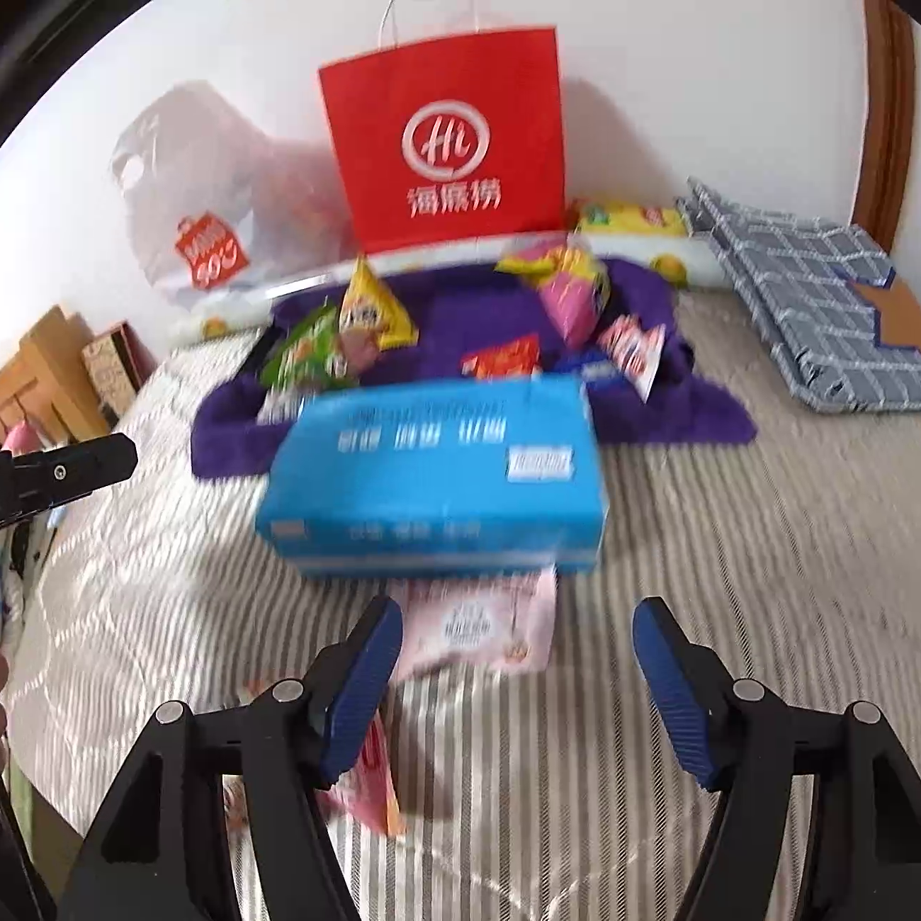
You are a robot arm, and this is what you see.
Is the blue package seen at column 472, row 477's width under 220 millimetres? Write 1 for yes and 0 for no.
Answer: 1
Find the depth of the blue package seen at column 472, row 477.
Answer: Looks like 6.9 inches.
